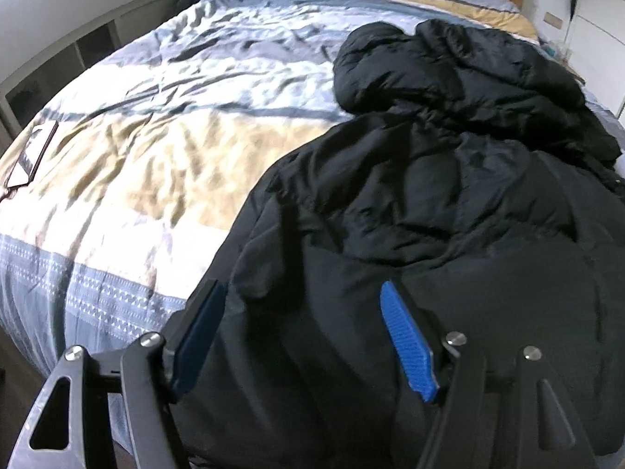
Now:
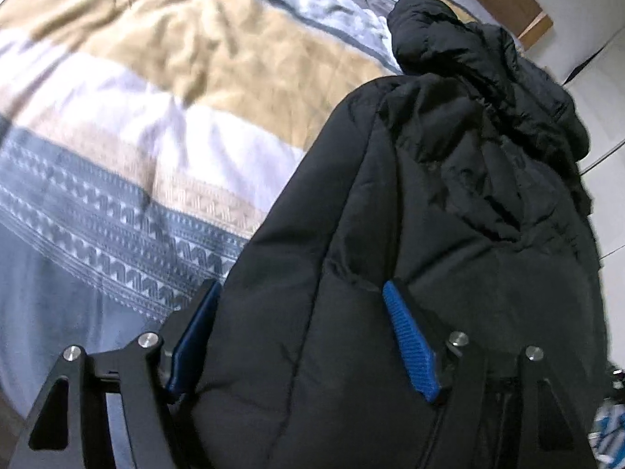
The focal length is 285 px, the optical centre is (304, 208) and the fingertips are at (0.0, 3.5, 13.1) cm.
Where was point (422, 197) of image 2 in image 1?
[319, 249]
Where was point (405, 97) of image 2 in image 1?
[297, 165]
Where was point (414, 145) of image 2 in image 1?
[312, 202]
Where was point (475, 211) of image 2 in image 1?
[369, 247]
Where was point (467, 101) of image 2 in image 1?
[379, 132]
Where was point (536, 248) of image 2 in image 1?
[471, 253]
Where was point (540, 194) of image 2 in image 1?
[488, 187]
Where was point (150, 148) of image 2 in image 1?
[152, 262]
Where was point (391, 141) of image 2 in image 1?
[282, 211]
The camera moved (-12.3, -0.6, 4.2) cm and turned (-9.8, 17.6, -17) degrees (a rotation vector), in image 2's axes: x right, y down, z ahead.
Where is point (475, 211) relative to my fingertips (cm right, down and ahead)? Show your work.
Match in image 1: (369, 247)
Lens distortion: too large to triangulate
Depth ≈ 15.5 cm
Right of the camera ≈ 10.7 cm
Down from the camera ≈ 0.2 cm
From the fingertips = (right, down, depth) - fingertips = (10.7, 0.2, 15.5) - (0.0, 3.5, 13.1) = (10.7, -3.3, 2.4) cm
Would the fingertips close on that exact spot? no
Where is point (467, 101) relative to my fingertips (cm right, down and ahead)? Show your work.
Match in image 1: (379, 132)
Lens distortion: too large to triangulate
Depth ≈ 19.7 cm
Right of the camera ≈ 13.6 cm
Down from the camera ≈ -8.9 cm
From the fingertips = (right, down, depth) - fingertips = (13.6, -8.9, 19.7) - (0.0, 3.5, 13.1) = (13.6, -12.4, 6.6) cm
Would the fingertips close on that exact spot? no
